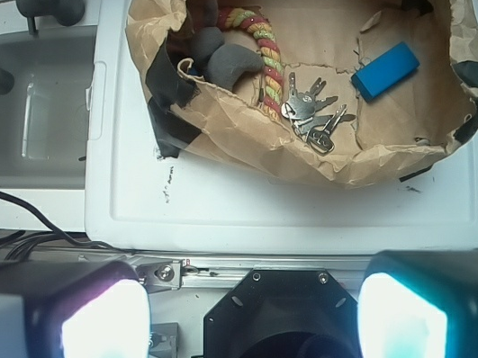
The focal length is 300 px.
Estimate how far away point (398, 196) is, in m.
0.282
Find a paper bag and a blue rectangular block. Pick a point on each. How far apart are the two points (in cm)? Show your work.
Paper bag: at (340, 8), depth ~ 29.8 cm
Blue rectangular block: at (398, 62), depth ~ 27.6 cm
Difference across the image ~ 8.0 cm
Depth difference = 29.8 - 27.6 = 2.2 cm
Straight-line distance = sqrt(difference across the image**2 + depth difference**2) = sqrt(8.0**2 + 2.2**2) = 8.3 cm
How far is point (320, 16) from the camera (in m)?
0.300
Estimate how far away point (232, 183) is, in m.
0.289
